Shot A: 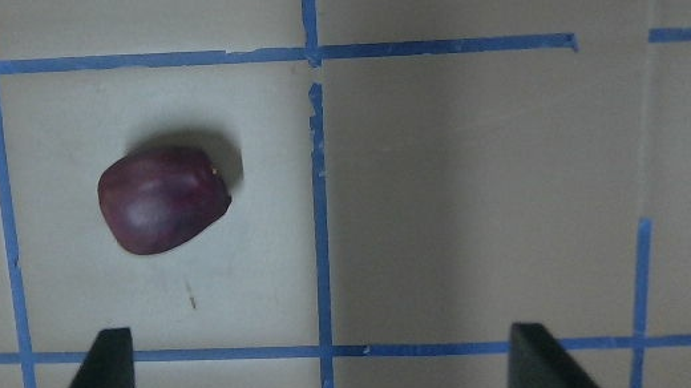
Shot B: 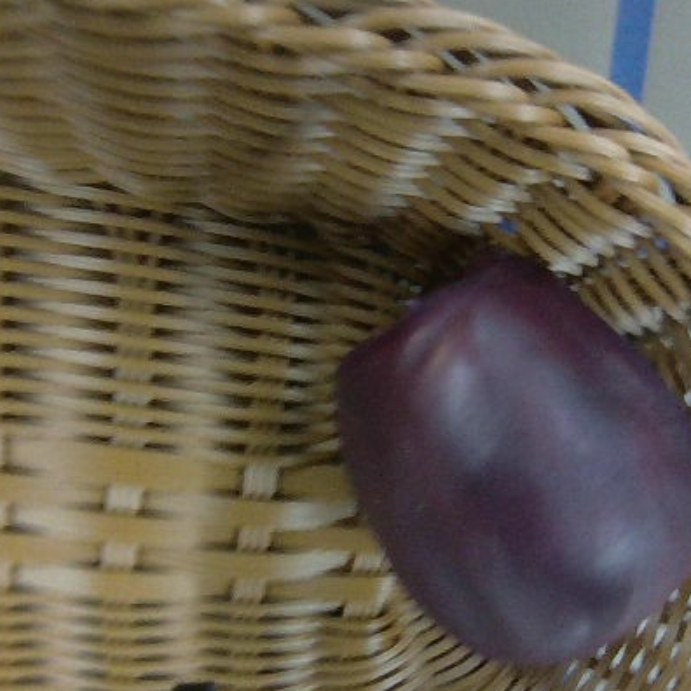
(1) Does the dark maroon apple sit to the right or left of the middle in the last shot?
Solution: right
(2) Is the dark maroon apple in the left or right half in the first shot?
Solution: left
